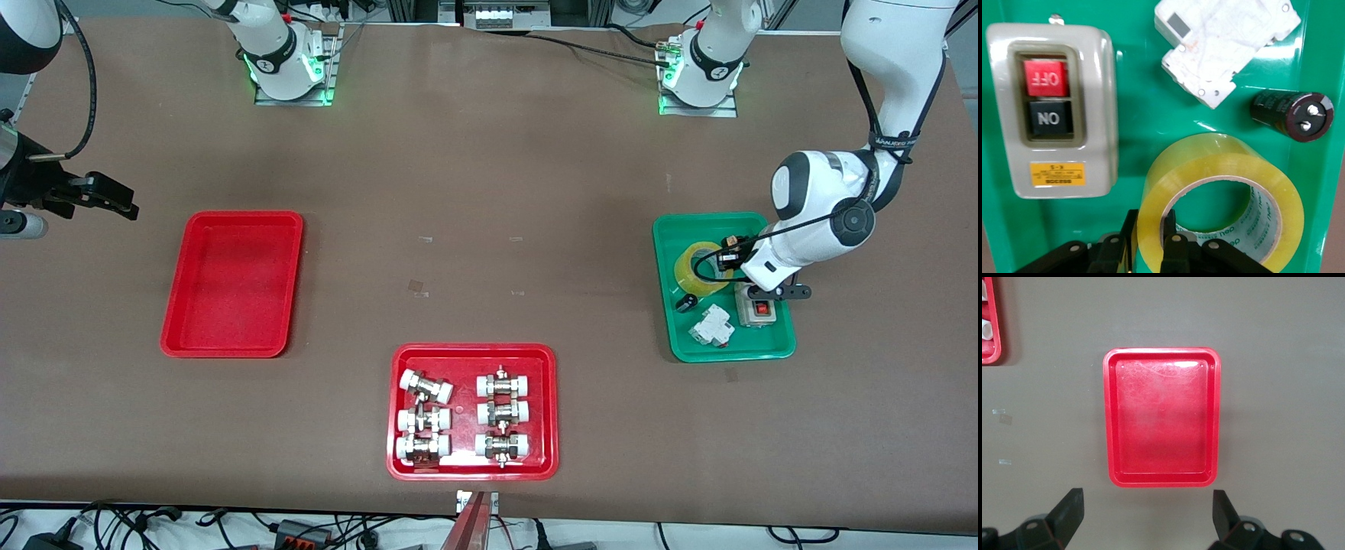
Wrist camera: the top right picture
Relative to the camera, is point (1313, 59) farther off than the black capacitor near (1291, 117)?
yes

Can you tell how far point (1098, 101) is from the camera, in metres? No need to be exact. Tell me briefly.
Point (1098, 101) appears at a camera distance of 0.12 metres.

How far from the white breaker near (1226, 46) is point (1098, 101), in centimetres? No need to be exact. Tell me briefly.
The 3D distance between point (1098, 101) and the white breaker near (1226, 46) comes to 8 centimetres.

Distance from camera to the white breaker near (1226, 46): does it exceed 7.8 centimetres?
yes

